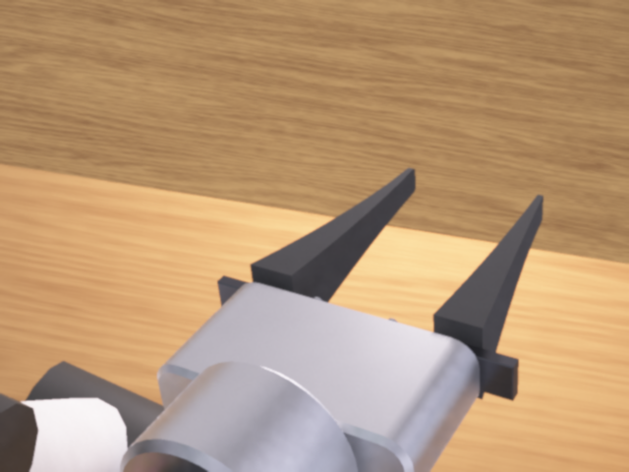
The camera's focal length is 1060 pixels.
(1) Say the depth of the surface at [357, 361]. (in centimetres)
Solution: 39.2 centimeters.
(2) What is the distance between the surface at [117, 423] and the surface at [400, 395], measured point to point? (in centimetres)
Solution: 24.5 centimeters.
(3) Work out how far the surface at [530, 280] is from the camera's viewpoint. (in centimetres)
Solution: 82.6 centimeters.
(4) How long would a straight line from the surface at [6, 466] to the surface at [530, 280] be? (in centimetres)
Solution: 53.8 centimeters.
